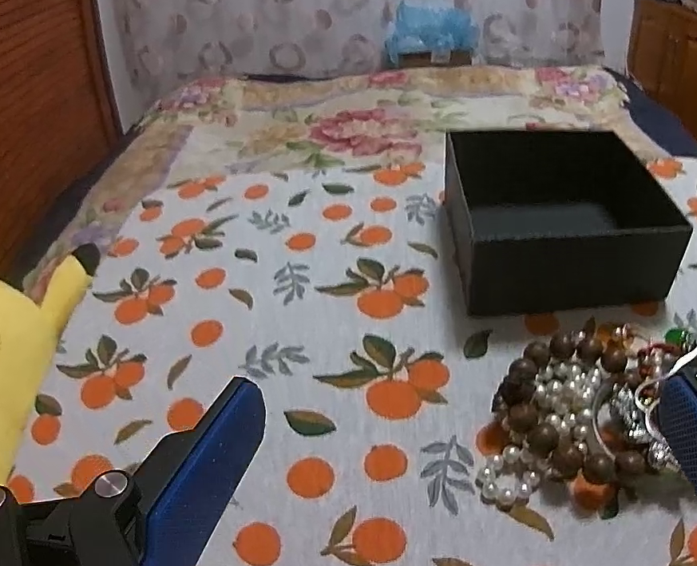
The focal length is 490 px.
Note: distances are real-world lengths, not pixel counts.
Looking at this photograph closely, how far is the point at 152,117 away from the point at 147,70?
3.209 feet

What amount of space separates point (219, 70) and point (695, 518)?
2252mm

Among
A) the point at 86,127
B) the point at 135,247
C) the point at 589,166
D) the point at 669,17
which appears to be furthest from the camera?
the point at 669,17

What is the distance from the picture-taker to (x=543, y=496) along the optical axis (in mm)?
186

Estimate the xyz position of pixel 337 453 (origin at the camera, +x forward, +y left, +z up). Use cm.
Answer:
(21.8, 0.8, -7.8)

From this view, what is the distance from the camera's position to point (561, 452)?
7.14 inches

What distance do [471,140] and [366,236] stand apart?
0.322 ft

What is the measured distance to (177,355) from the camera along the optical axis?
0.273 m

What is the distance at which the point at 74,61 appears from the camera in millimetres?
986

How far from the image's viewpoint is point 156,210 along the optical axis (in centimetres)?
39.4

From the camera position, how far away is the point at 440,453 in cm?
21.1

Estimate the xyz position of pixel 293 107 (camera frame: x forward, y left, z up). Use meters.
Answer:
(1.286, 0.165, 0.472)

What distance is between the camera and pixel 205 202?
1.284 feet

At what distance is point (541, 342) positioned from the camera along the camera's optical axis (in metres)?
0.249

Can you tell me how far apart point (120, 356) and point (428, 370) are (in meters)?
0.184

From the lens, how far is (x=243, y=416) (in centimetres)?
11.0

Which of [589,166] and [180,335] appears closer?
[180,335]

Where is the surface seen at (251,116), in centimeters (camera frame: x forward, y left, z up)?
(125.1, 27.3, 43.2)

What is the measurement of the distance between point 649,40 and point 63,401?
2.379m

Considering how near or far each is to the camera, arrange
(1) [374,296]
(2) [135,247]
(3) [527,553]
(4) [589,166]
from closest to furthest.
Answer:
(3) [527,553], (1) [374,296], (4) [589,166], (2) [135,247]

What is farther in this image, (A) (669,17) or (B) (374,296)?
(A) (669,17)

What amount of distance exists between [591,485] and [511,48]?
2140mm

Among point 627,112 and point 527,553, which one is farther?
point 627,112
